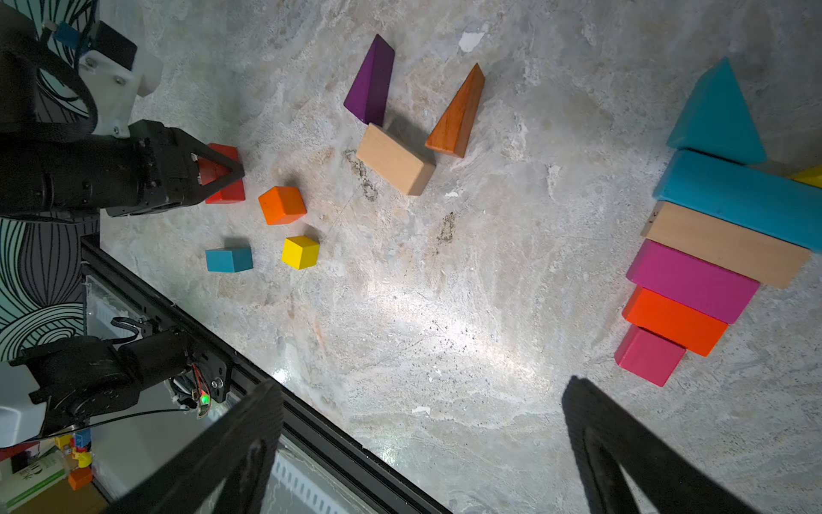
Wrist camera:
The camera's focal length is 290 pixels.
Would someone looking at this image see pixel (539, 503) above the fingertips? no
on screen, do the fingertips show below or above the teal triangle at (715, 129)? below
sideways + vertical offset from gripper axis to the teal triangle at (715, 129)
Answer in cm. right: 17.1 and up: 7.3
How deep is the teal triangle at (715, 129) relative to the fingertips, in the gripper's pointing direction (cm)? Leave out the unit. 11.8
